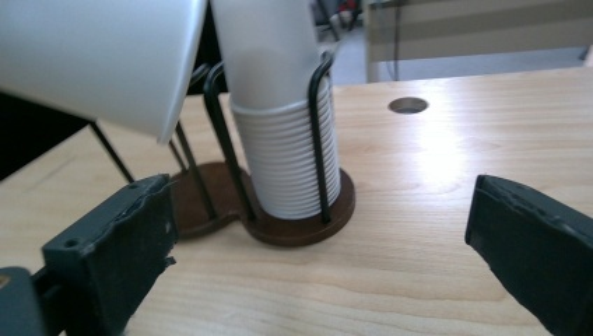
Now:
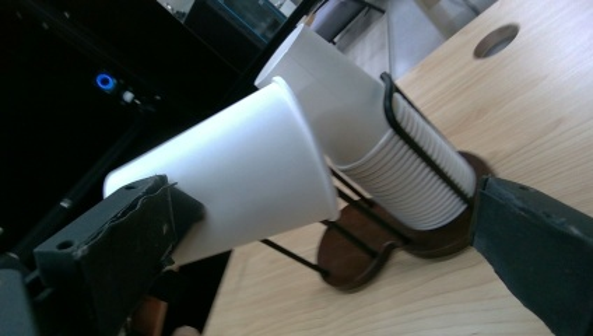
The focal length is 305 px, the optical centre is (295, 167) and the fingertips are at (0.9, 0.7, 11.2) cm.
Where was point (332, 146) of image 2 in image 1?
[241, 80]
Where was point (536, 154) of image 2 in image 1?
[389, 200]
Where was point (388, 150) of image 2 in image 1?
[291, 118]
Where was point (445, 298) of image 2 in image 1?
[256, 282]
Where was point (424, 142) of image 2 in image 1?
[325, 133]
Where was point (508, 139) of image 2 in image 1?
[377, 179]
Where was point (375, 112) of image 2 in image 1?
[301, 77]
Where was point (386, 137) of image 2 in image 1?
[298, 105]
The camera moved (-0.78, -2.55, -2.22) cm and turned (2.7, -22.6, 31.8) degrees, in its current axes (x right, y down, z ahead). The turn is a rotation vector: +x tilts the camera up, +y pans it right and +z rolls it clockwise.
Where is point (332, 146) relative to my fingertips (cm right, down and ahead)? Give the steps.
Match in image 1: (241, 80)
Lens distortion: small
With the camera's turn undone = (241, 80) rotated by (-2.7, 22.6, -31.8) degrees = (323, 104)
Disparity in y = 104 - 146 = -42 px
Pixels from centre = 104 - 167 = -63 px
Depth = (focal length * move down - pixels from centre * move ahead) / disparity = (305 * (-2.55) - (-63) * (-2.22)) / (-42) = (-777.75 - 139.86) / (-42) = -917.61 / (-42) = 21.8 cm
Right of the camera = (x - centre x) * depth / focal length = (332 - 295) * 21.8 / 305 = 2.6 cm
Down from the camera = (y - centre y) * depth / focal length = (146 - 167) * 21.8 / 305 = -1.5 cm
From the fingertips = (right, down, depth) - fingertips = (2.6, -1.5, 21.8) - (0.9, 0.7, 11.2) = (1.7, -2.2, 10.6) cm
Would the fingertips close on that exact spot? no
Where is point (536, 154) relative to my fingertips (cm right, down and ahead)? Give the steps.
Match in image 1: (389, 200)
Lens distortion: small
With the camera's turn undone = (389, 200) rotated by (-2.7, 22.6, -31.8) degrees = (551, 117)
Disparity in y = 117 - 154 = -37 px
Pixels from centre = 117 - 167 = -50 px
Depth = (focal length * move down - pixels from centre * move ahead) / disparity = (305 * (-2.55) - (-50) * (-2.22)) / (-37) = (-777.75 - 111) / (-37) = -888.75 / (-37) = 24.0 cm
Right of the camera ≈ 19.2 cm
Down from the camera ≈ -1.0 cm
From the fingertips = (right, down, depth) - fingertips = (19.2, -1.0, 24.0) - (0.9, 0.7, 11.2) = (18.3, -1.7, 12.8) cm
Would the fingertips close on that exact spot? no
